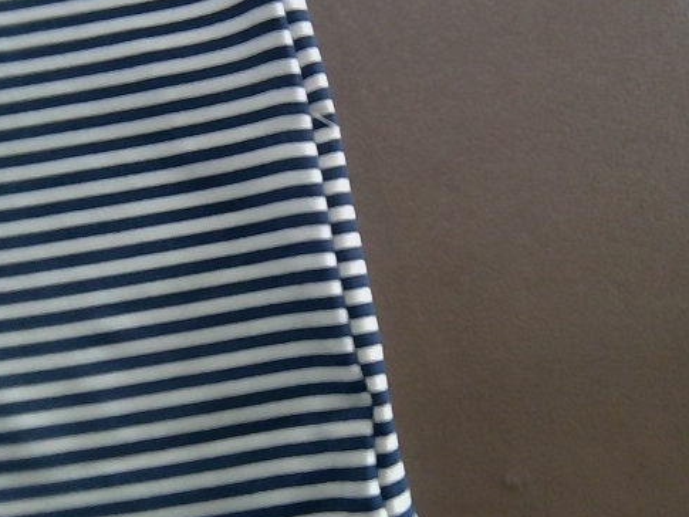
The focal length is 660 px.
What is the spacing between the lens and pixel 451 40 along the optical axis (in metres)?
0.16

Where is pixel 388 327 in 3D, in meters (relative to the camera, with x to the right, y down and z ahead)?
(0.010, 0.016, 0.155)

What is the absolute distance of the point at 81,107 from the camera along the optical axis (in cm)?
15.9

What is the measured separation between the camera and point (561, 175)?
0.523ft

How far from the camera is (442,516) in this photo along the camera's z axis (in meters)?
0.15

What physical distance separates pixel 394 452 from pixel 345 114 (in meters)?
0.08

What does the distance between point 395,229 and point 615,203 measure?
0.175 ft

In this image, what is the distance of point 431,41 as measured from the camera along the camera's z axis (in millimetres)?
161

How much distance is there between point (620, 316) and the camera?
0.16 meters

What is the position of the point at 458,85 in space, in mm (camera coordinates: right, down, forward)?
(28, -42, 160)

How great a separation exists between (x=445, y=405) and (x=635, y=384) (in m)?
0.04

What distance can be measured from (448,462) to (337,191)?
6.8cm

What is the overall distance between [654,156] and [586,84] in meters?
0.02

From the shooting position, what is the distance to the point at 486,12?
0.16m

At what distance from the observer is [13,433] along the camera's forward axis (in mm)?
150

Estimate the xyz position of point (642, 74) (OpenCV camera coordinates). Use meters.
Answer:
(0.073, -0.045, 0.162)

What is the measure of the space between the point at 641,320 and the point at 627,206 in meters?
0.03

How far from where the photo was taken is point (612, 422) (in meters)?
0.15
